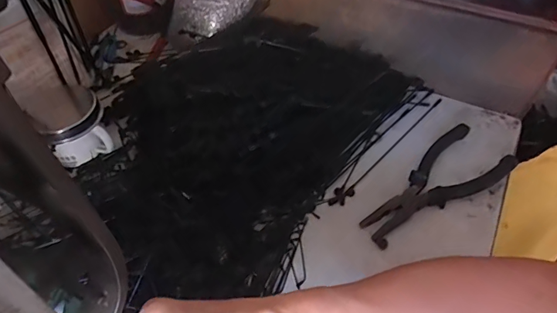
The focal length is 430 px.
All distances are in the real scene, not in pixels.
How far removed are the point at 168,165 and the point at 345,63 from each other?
0.863ft

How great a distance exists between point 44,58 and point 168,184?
210 millimetres

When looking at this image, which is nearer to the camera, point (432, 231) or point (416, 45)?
point (432, 231)

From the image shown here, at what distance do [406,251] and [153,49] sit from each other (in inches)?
17.00

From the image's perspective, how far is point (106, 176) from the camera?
464 mm

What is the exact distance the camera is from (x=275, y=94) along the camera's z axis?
1.490ft

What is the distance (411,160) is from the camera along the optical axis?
45.9 cm

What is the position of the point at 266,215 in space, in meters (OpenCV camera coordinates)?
(-0.012, 0.059, 0.426)

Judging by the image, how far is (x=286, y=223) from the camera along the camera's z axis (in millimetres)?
425

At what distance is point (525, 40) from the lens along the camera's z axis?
455 mm

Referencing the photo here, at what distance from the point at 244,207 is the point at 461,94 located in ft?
1.011

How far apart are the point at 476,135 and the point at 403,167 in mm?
109

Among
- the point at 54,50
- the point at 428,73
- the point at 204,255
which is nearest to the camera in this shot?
the point at 204,255

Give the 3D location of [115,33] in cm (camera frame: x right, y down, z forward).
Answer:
(-24.6, -18.6, 64.8)

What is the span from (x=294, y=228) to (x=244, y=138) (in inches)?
4.01

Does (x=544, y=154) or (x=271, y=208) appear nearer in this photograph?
(x=271, y=208)

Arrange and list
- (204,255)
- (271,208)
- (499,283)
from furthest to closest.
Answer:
(271,208) → (204,255) → (499,283)

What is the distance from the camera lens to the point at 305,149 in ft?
1.472

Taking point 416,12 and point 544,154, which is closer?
point 416,12

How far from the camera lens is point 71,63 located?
0.509 meters

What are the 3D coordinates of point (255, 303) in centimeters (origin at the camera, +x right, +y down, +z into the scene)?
(-1.5, 9.3, 27.2)

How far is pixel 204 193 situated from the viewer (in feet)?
1.361

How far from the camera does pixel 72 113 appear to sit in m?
0.518
